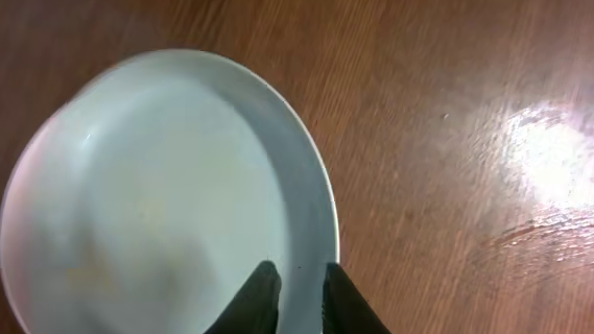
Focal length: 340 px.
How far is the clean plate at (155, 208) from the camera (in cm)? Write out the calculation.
Physical size: about 20.0 cm
Opposite edges: (4, 196), (332, 196)
Size in pixels = 332 - 4 = 328 px
Depth = focal length * physical size / size in pixels = 340 * 20.0 / 328 = 20.7 cm
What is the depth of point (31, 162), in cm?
21.0
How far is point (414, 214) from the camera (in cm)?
20.7
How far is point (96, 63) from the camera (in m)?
0.233
